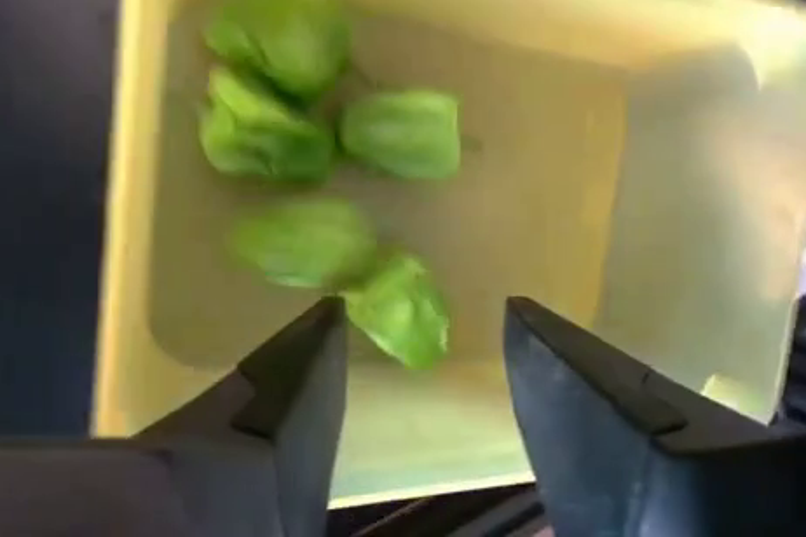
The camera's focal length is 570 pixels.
- Is the Euclidean distance from the gripper fingertips to the green pepper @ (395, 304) at most 0.82 inches?
= no
- To get to the bin @ (639, 72), what vertical direction in the photo does the green pepper need to move in?
= up
- in the photo, which way should the gripper shift sideways to get out of the way of the bin @ (639, 72)?
= left
